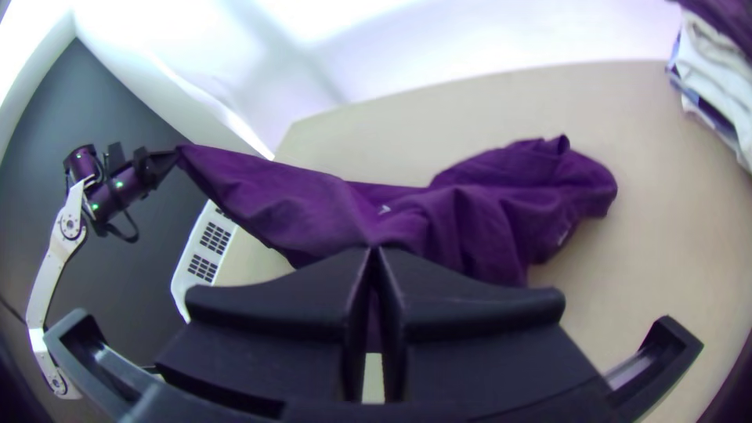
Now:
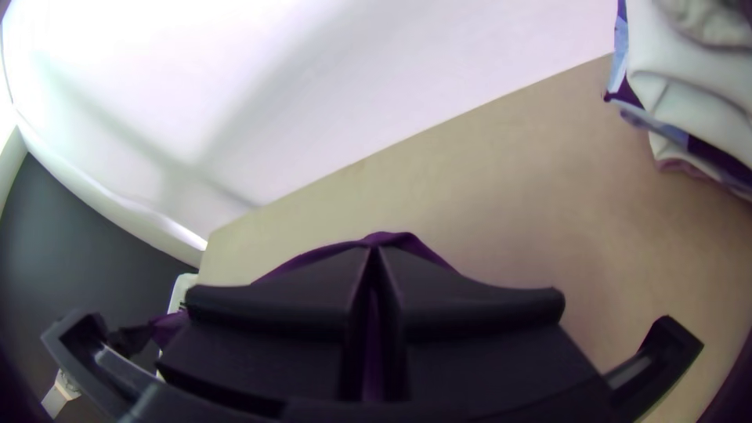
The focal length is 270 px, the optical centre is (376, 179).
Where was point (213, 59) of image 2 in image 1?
out of view
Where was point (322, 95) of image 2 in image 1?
[473, 19]
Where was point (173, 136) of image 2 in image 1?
[298, 18]
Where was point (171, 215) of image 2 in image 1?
[240, 103]
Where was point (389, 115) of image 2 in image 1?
[514, 50]
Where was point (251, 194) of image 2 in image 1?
[352, 90]
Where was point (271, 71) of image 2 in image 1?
out of view
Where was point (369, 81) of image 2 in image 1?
[512, 22]
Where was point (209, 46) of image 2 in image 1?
out of view
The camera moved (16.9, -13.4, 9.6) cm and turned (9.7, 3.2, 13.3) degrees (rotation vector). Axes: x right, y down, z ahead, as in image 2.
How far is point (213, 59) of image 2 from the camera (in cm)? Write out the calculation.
Match in image 1: out of view, so can't triangulate
Depth by eye ≈ 32.2 cm
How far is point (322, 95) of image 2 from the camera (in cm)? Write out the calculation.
Match in image 1: (473, 19)
Lens distortion: too large to triangulate
Depth by eye ≈ 37.5 cm
